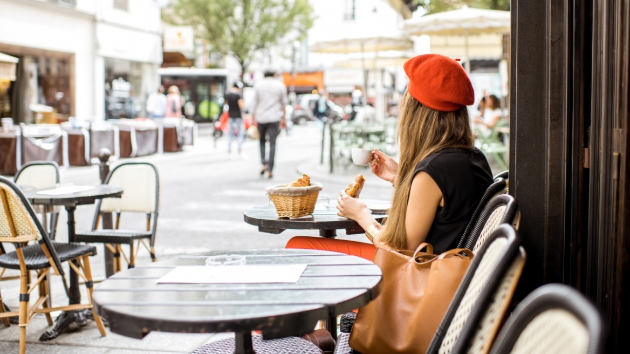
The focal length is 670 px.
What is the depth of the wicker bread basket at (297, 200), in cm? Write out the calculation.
Edge pixels: (266, 191), (322, 187)
True size ≈ 30.4 cm
Size in pixels = √((322 - 266)² + (191 - 187)²) = 56 px
Depth = focal length × true size / size in pixels = 670 × 30.4 / 56 = 363.7 cm
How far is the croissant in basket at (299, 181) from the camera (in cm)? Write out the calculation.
Edge pixels: (286, 186), (310, 184)
True size ≈ 13.2 cm
Size in pixels = √((310 - 286)² + (186 - 184)²) = 24 px
Depth = focal length × true size / size in pixels = 670 × 13.2 / 24 = 368.5 cm
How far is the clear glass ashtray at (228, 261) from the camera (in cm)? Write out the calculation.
Edge pixels: (205, 261), (245, 260)
True size ≈ 14.3 cm
Size in pixels = √((245 - 205)² + (261 - 260)²) = 40 px
Depth = focal length × true size / size in pixels = 670 × 14.3 / 40 = 239.5 cm
